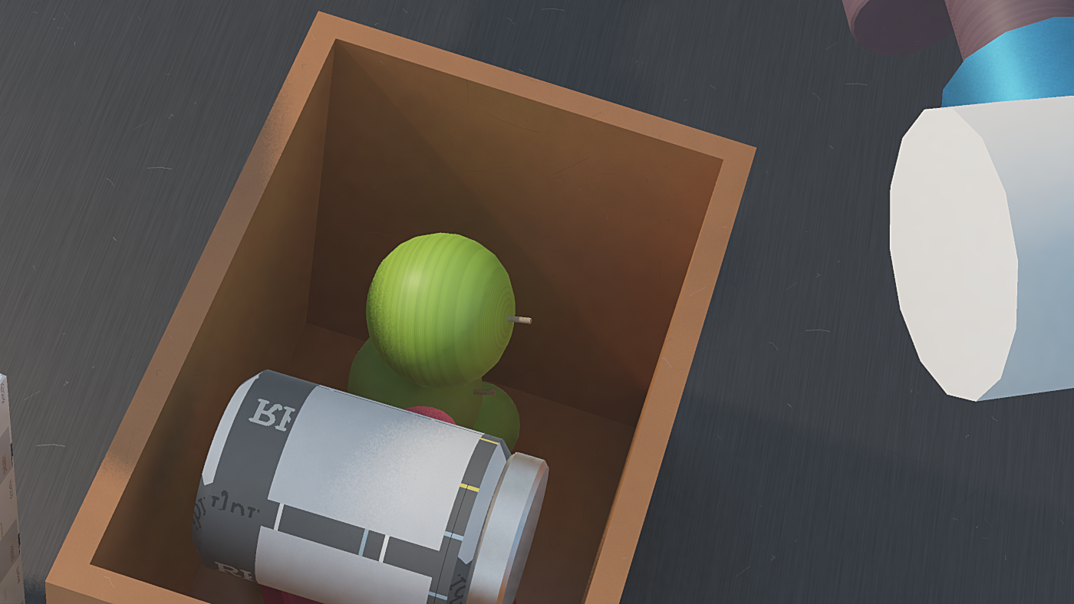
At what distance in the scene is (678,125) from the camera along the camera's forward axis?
1007 mm

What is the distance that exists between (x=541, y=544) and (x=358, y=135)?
222 millimetres

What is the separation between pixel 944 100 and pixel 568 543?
13.96 inches

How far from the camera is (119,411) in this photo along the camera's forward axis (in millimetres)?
1141

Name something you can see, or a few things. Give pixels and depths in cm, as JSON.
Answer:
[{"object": "jar", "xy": [363, 500], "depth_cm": 86.9}]

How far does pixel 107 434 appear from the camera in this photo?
1.13 meters

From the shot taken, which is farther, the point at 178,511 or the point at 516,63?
the point at 516,63

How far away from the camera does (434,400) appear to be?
1.03m

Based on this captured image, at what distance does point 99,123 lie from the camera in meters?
1.24

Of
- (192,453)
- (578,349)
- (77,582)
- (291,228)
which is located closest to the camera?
(77,582)

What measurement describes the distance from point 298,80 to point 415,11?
0.34 m

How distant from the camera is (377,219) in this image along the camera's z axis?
110.0 cm

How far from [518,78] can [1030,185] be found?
0.976 ft

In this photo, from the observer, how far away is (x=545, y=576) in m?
1.12

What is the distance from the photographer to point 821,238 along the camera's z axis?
126.6 cm

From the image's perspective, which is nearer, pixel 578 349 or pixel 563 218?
pixel 563 218

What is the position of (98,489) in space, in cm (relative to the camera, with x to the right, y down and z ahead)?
(-16.3, 7.0, 86.4)

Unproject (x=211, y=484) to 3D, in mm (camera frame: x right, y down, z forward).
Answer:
(-122, 68, 874)
